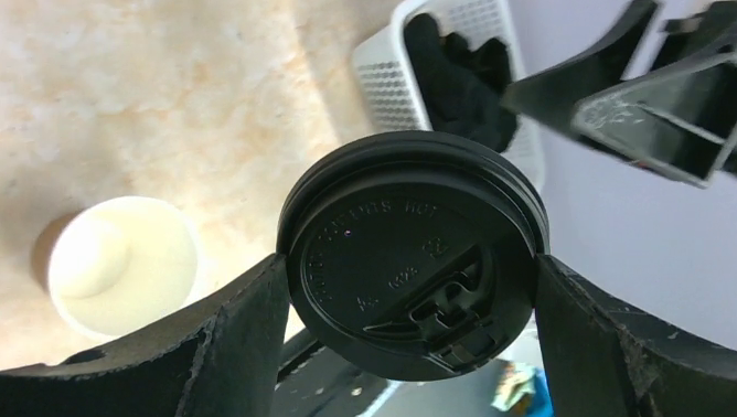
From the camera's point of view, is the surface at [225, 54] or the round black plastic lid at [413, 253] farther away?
surface at [225, 54]
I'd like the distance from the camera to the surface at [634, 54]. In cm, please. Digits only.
28.5
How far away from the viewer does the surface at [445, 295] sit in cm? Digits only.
14.1
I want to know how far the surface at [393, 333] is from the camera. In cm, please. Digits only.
14.9
